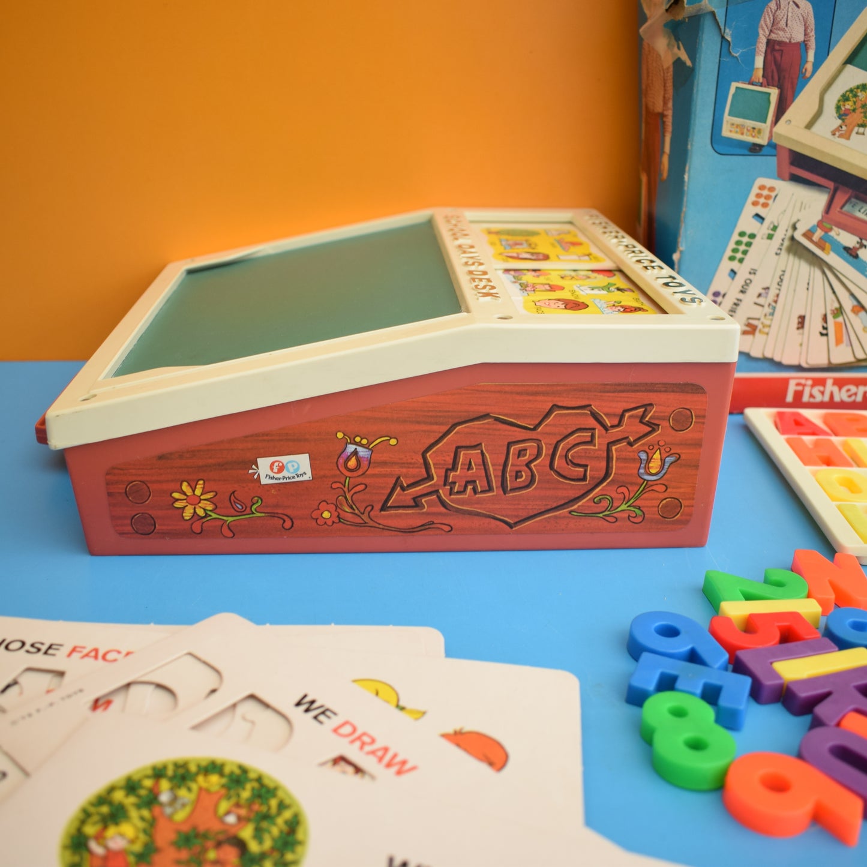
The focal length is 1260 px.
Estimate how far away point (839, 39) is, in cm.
61.5
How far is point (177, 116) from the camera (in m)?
0.732
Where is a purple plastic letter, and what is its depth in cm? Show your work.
Pixel: (767, 671)
Endpoints: (738, 674), (830, 639)
Size in the image = √((830 − 738)² + (674 − 639)²) = 98 px
Actual size ≈ 3.7 cm
Depth = focal length × actual size / size in the image = 1260 × 3.7 / 98 = 47.6 cm
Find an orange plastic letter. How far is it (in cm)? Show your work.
Pixel: (790, 798)
Endpoints: (726, 779), (863, 818)
Size in the image = √((863 − 726)² + (818 − 779)²) = 142 px
Actual size ≈ 4.8 cm
Depth = focal length × actual size / size in the image = 1260 × 4.8 / 142 = 42.6 cm
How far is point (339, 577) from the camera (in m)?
0.547
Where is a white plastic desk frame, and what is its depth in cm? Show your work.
Pixel: (395, 343)
Endpoints: (51, 405), (696, 291)
Size in the image = √((696 − 51)² + (405 − 291)²) = 655 px
Actual size ≈ 27.7 cm
Depth = focal length × actual size / size in the image = 1260 × 27.7 / 655 = 53.3 cm
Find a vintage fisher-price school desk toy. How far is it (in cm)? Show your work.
Pixel: (407, 395)
Endpoints: (37, 426), (729, 369)
Size in the image = √((729 − 37)² + (426 − 369)²) = 694 px
Actual size ≈ 30.4 cm
Depth = focal length × actual size / size in the image = 1260 × 30.4 / 694 = 55.2 cm
